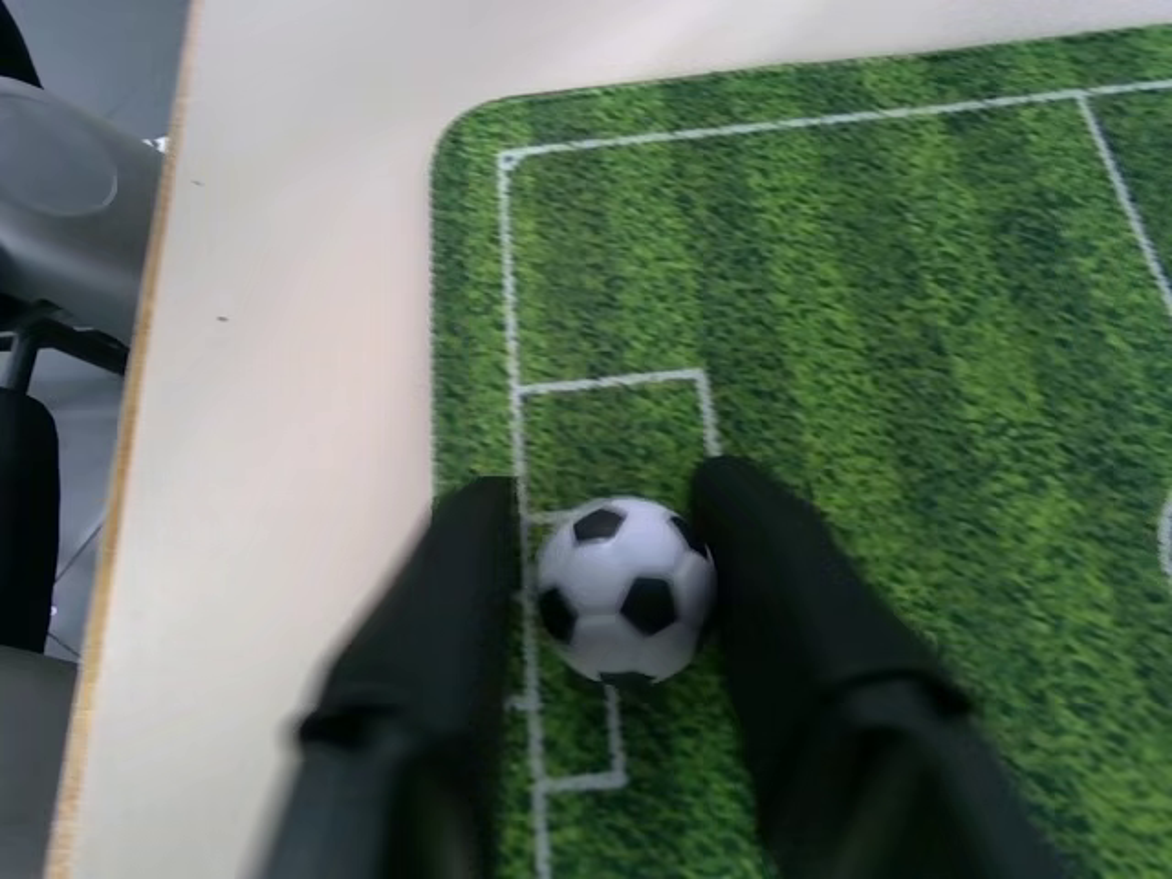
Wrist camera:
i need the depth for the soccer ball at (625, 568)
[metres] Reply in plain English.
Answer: Relative to the camera, the soccer ball at (625, 568) sits at a depth of 0.08 metres.
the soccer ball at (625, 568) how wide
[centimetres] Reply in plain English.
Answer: The width of the soccer ball at (625, 568) is 2 centimetres.
